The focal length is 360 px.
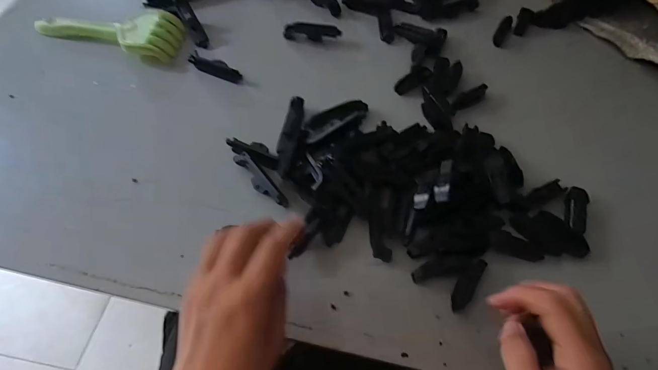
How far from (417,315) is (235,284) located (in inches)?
6.50

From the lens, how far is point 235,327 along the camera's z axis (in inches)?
8.52

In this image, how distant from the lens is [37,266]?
30.9 centimetres

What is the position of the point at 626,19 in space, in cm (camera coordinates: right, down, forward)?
(42.3, -23.5, 50.9)

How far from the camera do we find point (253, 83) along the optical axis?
43.1 cm

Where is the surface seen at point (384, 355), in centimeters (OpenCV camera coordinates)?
(4.5, 13.8, 29.0)

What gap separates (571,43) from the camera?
0.497 meters

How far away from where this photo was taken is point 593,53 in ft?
1.576

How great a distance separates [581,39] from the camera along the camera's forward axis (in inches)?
19.61

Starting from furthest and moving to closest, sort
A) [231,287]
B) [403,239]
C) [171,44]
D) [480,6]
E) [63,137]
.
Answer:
1. [480,6]
2. [171,44]
3. [63,137]
4. [403,239]
5. [231,287]

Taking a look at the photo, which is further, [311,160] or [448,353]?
[311,160]

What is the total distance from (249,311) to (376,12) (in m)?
0.445

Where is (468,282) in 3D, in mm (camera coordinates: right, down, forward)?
(121, 85, 313)

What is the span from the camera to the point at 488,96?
1.417 feet

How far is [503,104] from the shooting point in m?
0.427

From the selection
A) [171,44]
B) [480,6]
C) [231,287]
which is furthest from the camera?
[480,6]

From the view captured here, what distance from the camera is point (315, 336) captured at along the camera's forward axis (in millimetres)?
293

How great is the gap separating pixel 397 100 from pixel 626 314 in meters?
0.300

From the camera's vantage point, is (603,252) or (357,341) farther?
(603,252)

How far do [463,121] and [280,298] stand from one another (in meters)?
0.286

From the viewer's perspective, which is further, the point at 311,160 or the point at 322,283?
the point at 311,160

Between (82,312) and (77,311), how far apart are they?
0.44 inches

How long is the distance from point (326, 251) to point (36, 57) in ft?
1.406
